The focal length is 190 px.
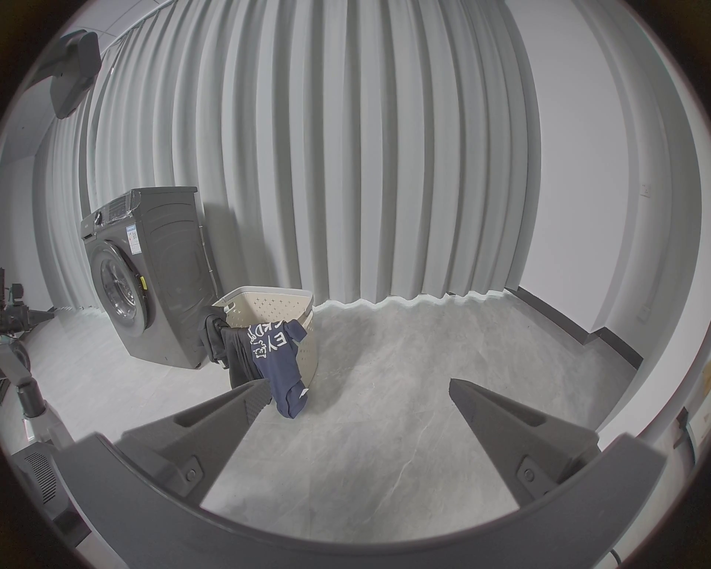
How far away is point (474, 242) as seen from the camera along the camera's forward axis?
3.815 feet

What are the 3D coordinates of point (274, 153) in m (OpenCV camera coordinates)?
(-0.427, -0.691, 0.853)

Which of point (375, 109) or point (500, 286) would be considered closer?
point (375, 109)

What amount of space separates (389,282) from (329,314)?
0.451 metres

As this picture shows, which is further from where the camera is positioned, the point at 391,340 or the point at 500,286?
the point at 500,286

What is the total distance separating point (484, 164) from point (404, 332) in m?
1.154

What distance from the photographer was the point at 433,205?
1104 mm

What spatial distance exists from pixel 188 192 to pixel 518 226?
6.767 ft

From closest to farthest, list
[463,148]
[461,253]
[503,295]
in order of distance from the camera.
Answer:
[463,148], [461,253], [503,295]

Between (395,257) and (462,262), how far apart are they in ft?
1.587

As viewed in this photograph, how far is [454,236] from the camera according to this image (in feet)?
3.727

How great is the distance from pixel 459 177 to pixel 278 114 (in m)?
1.082

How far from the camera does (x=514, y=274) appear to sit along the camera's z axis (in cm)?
130.4

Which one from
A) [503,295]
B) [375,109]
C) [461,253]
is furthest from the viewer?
[503,295]

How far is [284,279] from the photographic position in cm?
116.0

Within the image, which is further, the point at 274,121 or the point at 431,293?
the point at 431,293

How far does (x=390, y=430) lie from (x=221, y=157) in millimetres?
1572

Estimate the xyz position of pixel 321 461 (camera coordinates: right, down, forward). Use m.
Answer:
(-0.105, 0.536, 0.451)

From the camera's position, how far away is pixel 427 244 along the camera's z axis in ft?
3.956

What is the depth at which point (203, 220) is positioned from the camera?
93.5 centimetres

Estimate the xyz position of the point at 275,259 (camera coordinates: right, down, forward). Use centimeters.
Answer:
(-50.0, -15.0, 114.1)

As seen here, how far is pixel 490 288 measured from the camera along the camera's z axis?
136.6 cm

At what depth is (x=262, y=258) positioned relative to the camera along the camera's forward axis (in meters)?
1.146
